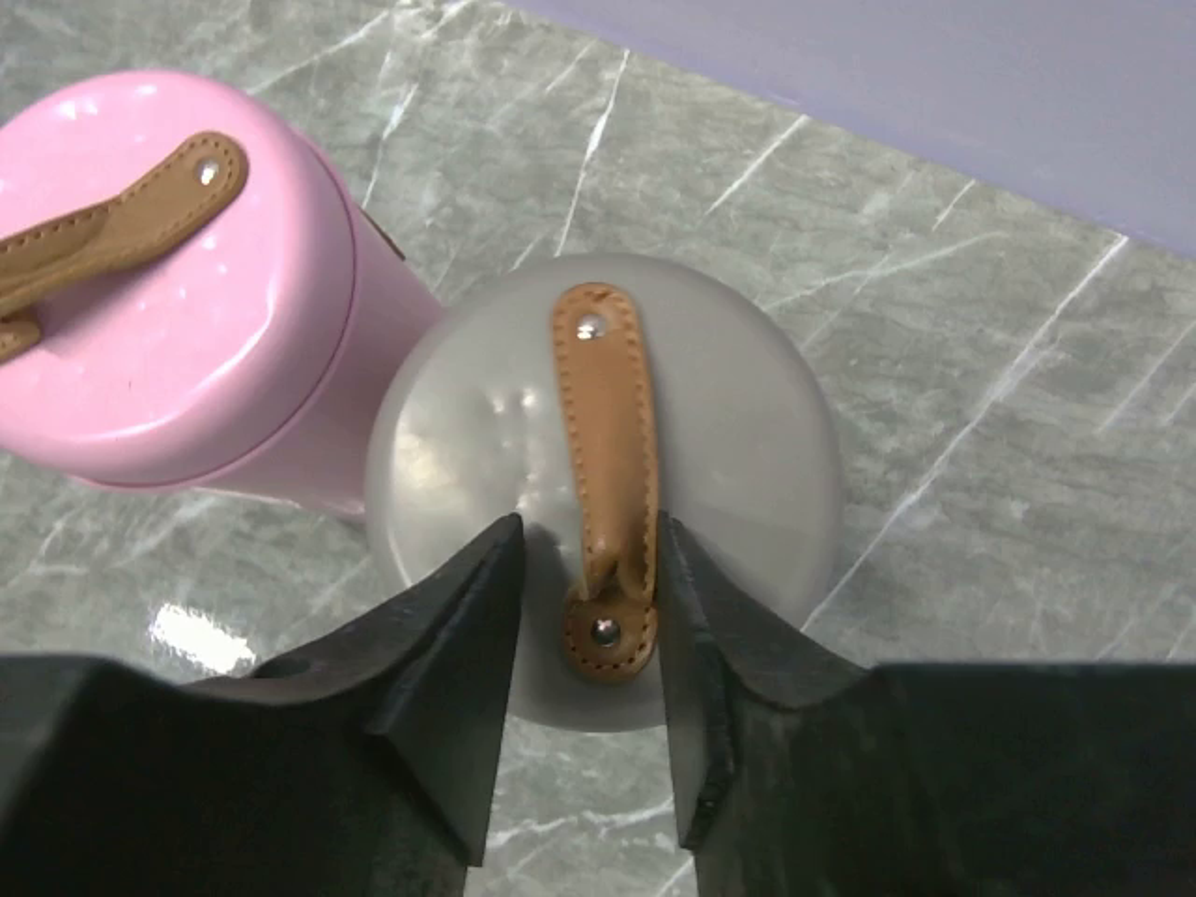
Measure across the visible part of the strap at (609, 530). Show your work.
Real size ≈ 8.3 cm
Endpoints: (601, 284), (615, 683)
Size in the image = √((615 - 601)² + (683 - 284)²) = 399 px
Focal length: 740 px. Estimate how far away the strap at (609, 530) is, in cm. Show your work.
Depth = focal length · real size / size in the image = 740 · 8.3 / 399 = 15.4 cm
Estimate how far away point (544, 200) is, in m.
0.346
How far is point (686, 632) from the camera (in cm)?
9.9
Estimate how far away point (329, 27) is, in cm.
37.4
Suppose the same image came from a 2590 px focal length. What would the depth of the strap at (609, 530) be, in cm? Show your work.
Depth = focal length · real size / size in the image = 2590 · 8.3 / 399 = 53.9 cm
